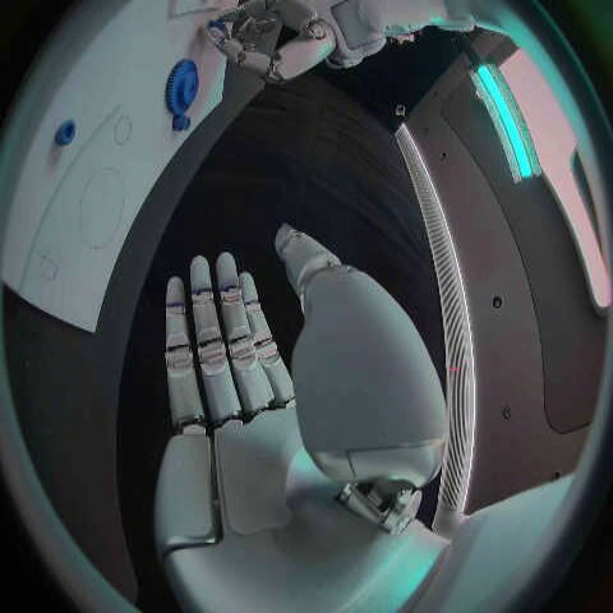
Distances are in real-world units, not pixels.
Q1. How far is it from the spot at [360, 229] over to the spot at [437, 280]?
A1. 1.04 m

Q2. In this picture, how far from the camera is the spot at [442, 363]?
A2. 1.13 m

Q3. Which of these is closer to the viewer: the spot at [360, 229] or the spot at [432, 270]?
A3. The spot at [360, 229]

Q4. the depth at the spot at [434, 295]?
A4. 1.27 m

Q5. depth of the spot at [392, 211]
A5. 1.24 m

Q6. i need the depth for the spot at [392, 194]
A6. 1.32 m

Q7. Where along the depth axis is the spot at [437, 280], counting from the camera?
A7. 1.36 m

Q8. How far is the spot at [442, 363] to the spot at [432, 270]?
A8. 0.70 m

